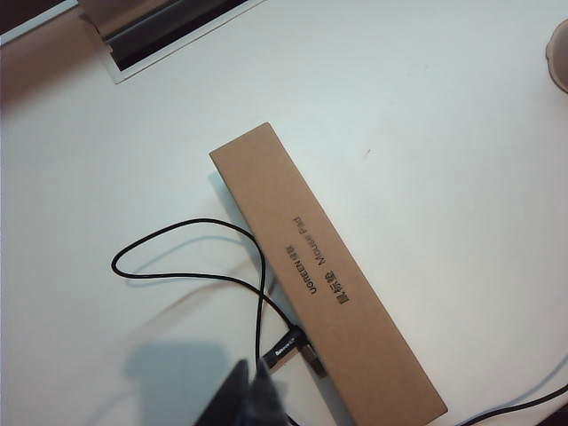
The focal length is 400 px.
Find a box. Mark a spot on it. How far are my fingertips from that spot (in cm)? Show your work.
Where the fingertips would meet: at (252, 375), depth ≈ 9.5 cm
Box: at (324, 284), depth ≈ 33.7 cm
Forward = object depth - fingertip depth = 33.7 - 9.5 = 24.2 cm
Right of the fingertips ≈ 3.7 cm
Down from the fingertips ≈ 2.1 cm
Distance = sqrt(forward^2 + right^2 + down^2) = sqrt(24.2^2 + 3.7^2 + 2.1^2) = 24.6 cm
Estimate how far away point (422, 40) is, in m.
0.487
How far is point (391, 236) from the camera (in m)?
0.413
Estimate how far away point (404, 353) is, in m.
0.314
